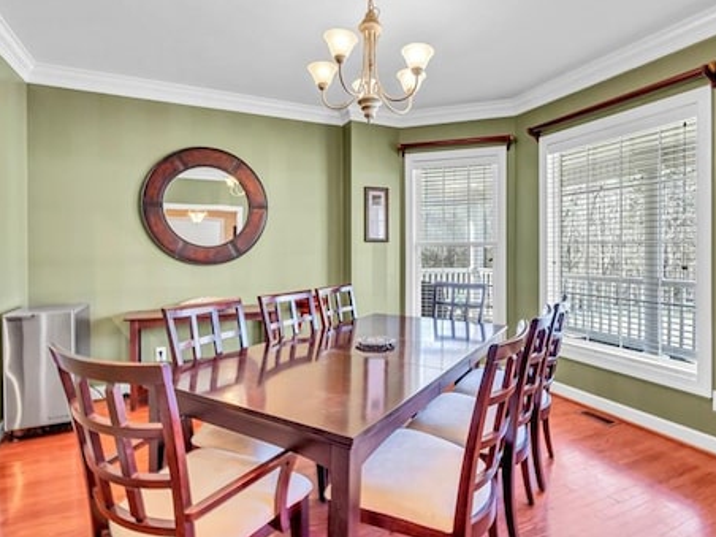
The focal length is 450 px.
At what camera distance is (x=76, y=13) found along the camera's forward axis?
268cm

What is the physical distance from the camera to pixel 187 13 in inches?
105

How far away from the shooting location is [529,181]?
13.1ft

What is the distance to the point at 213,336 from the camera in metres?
2.28

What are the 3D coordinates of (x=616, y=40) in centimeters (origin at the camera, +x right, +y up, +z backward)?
(173, 152, -288)

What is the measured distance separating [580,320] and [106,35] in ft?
13.2

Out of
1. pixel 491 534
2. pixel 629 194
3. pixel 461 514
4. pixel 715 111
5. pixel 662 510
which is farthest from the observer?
pixel 629 194

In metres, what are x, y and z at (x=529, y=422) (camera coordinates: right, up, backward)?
(0.83, -0.74, -2.16)

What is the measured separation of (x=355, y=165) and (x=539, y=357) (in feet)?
10.2

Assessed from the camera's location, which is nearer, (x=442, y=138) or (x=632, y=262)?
(x=632, y=262)

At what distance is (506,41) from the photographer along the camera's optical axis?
2.94 metres

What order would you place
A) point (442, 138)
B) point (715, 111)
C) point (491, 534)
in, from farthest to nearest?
point (442, 138) > point (715, 111) > point (491, 534)

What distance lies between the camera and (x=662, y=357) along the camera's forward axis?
301 centimetres

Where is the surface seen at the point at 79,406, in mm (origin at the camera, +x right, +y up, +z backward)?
(-699, -346, -1189)

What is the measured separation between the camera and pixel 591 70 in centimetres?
326

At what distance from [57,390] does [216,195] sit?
1.89 meters

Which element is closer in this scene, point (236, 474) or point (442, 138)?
point (236, 474)

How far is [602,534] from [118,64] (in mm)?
4173

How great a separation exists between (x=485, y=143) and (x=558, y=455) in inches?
108

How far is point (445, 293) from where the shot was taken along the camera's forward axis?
3.81m

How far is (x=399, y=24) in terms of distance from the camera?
8.90 ft

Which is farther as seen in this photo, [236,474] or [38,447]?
[38,447]

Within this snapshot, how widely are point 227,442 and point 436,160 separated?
338 cm
